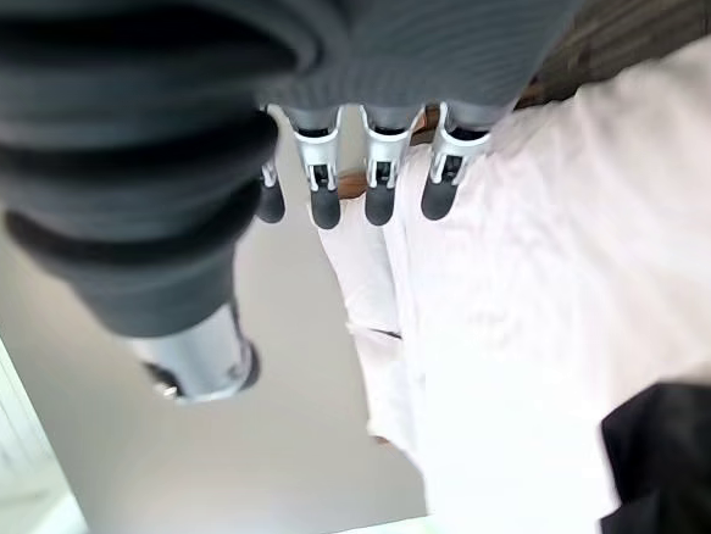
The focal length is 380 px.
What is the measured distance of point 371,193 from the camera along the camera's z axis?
0.633 feet

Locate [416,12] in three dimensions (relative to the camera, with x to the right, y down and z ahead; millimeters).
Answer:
(9, -37, 58)

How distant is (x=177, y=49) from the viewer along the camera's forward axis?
4.5 centimetres

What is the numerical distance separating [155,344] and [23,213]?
0.132ft

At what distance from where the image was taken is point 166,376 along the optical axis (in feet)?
0.324

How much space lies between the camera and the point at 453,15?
6.0cm

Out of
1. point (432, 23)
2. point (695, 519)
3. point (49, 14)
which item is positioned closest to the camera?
point (49, 14)

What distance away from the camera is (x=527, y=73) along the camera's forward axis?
0.079 metres

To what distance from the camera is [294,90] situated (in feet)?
0.237

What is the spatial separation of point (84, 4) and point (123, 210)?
2.5 cm

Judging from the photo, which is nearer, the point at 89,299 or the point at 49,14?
the point at 49,14

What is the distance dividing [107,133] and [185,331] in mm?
50

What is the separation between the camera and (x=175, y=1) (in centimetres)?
4.3

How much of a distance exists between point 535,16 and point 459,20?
1.3 centimetres

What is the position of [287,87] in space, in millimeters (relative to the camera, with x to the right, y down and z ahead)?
(-12, -32, 69)

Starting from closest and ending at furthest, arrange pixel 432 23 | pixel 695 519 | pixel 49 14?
pixel 49 14
pixel 432 23
pixel 695 519

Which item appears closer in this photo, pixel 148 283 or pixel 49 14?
pixel 49 14

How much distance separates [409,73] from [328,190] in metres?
0.112

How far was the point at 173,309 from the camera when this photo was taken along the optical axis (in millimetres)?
77

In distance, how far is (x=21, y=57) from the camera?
39mm

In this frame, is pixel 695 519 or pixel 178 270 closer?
pixel 178 270

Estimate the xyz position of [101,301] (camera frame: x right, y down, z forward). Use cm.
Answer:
(-4.7, 0.6, 6.8)
